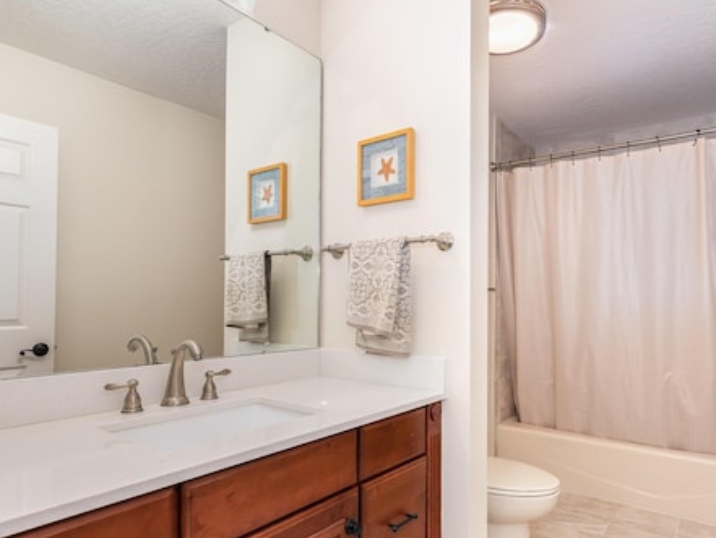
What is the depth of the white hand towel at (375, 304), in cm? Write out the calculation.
Edge pixels: (379, 239), (379, 354)
Physical span: about 35.9 cm
Span in the image = 354 - 239 = 115 px
Focal length: about 470 px
Depth = focal length * physical span / span in the image = 470 * 35.9 / 115 = 146.7 cm
